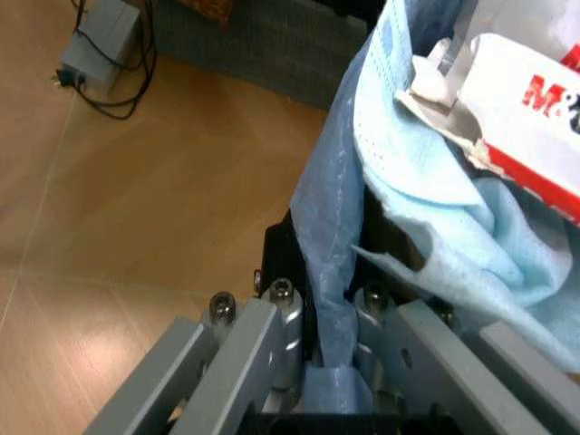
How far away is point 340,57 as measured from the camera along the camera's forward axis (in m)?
1.107

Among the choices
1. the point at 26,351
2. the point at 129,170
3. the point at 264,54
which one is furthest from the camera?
the point at 264,54

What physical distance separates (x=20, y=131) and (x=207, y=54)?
1.850ft

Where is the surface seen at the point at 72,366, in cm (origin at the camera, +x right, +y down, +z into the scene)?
(-51.6, 26.7, 70.1)

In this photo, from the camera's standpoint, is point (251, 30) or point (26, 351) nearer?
point (26, 351)

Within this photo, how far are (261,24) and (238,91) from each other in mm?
190

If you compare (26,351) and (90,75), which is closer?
(26,351)

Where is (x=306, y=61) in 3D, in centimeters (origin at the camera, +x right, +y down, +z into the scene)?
(6.8, -42.2, 105.4)

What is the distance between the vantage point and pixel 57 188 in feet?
2.626

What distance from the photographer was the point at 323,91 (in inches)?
42.99

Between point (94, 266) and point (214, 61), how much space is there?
0.625 m

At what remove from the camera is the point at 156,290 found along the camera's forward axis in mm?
802

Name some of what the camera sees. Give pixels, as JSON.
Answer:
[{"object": "blue bag", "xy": [331, 226]}]

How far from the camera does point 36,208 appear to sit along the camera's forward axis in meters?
0.772

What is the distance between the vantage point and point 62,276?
2.445 feet

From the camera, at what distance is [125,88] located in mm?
940

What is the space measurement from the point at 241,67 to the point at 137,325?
2.335ft

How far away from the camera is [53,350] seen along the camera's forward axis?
0.699 meters
